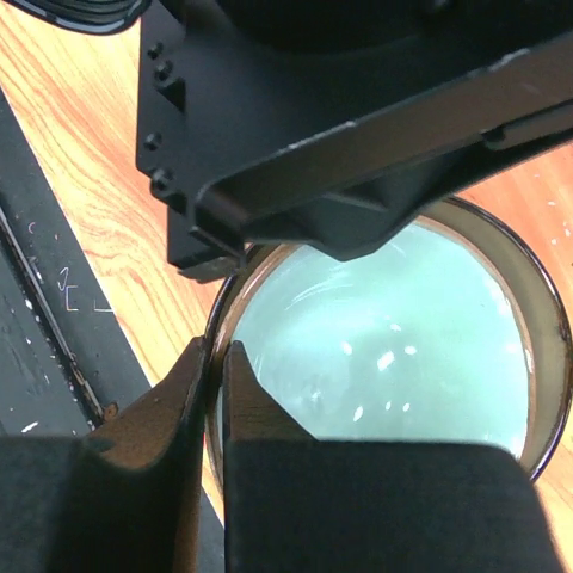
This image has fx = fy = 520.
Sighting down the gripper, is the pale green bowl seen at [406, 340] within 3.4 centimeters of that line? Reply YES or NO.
NO
